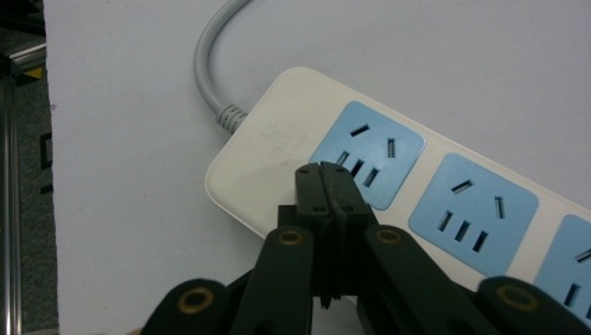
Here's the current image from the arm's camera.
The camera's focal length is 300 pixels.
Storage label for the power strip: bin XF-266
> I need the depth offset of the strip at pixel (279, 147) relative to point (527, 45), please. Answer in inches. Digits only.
-1.4
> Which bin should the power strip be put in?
The power strip should go in bin XF-266.
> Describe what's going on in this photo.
A black gripper is reaching over a white power strip with blue socket panels, which lies on a pale surface. A grey cable runs from one end of the strip towards the top of the photo. A dark floor and a metal bar show at the left edge.
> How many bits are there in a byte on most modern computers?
Eight bits
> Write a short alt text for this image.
A black gripper poised over a white and blue power strip on a pale surface.
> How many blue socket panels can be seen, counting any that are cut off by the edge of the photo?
Three blue socket panels can be seen, one of them only partly.
